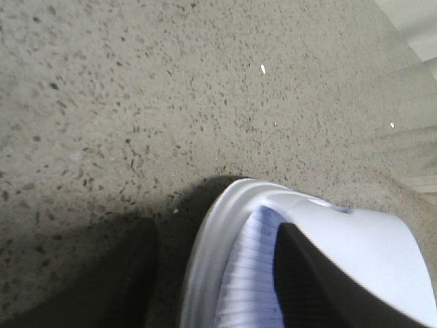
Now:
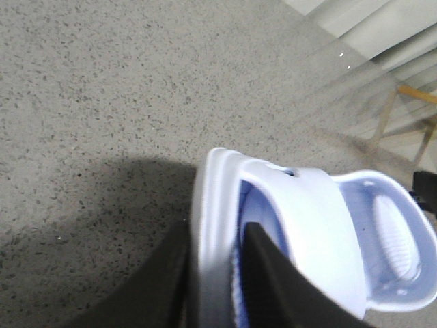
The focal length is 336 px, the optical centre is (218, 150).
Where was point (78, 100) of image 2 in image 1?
[246, 130]
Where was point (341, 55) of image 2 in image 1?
out of view
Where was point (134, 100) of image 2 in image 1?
[287, 136]
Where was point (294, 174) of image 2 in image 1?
moved
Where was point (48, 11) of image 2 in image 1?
[235, 28]
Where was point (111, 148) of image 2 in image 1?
hidden
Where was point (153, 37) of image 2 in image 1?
[308, 69]
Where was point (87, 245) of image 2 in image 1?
hidden
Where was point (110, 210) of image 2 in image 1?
hidden
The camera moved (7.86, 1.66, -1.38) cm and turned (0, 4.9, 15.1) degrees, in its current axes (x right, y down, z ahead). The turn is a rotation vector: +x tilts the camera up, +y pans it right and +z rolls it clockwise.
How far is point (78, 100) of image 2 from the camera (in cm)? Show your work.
Same point in image 1: (246, 130)
Lens distortion: small
Corrected for the turn = (246, 130) rotated by (0, -4.9, -15.1) degrees = (211, 127)
Parallax in x = 211 - 78 = 133 px
Pixels from centre = 211 - 218 = -7 px
Depth = (focal length · move right - pixels from centre · move ahead) / parallax = (336 · 7.86 - (-7) · (-1.38)) / 133 = (2640.96 - 9.66) / 133 = 2631.3 / 133 = 19.8 cm
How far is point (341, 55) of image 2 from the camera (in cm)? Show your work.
Same point in image 1: out of view, so can't triangulate
Estimated depth ≈ 62.2 cm
